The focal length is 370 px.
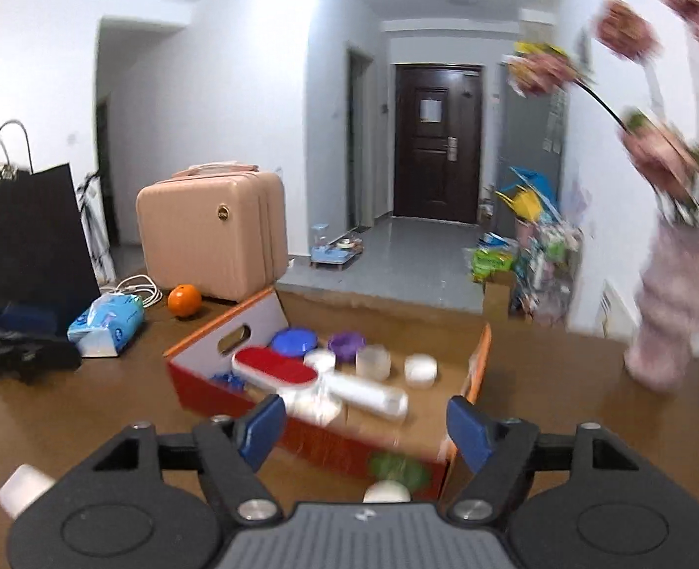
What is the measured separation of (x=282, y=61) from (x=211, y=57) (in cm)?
78.9

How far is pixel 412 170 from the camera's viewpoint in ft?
14.94

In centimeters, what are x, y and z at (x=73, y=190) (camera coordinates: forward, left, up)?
(53.5, 52.4, 19.0)

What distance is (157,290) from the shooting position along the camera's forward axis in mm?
706

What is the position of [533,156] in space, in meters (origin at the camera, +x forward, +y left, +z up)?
(2.495, -1.412, 1.028)

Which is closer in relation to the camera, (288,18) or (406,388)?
(406,388)

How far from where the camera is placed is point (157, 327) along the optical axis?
591 millimetres

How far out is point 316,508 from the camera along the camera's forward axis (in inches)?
2.08

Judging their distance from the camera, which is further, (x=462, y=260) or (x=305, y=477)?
(x=462, y=260)

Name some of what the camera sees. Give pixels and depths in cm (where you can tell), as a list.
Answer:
- purple lid (346, 344): 49.8 cm
- small white bottle (23, 490)
- white tube (366, 396): 38.3 cm
- orange cardboard box (203, 384): 34.4 cm
- pink suitcase (213, 235): 61.2 cm
- blue lid (294, 342): 50.8 cm

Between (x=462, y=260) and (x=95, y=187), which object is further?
(x=462, y=260)

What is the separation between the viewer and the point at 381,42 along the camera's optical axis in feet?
12.51

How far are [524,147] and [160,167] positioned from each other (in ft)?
11.15

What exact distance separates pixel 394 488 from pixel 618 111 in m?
1.61

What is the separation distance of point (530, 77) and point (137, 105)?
13.839 ft

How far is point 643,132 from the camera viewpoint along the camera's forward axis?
247mm

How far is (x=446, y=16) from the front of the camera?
3383 mm

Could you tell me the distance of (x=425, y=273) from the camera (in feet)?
9.68
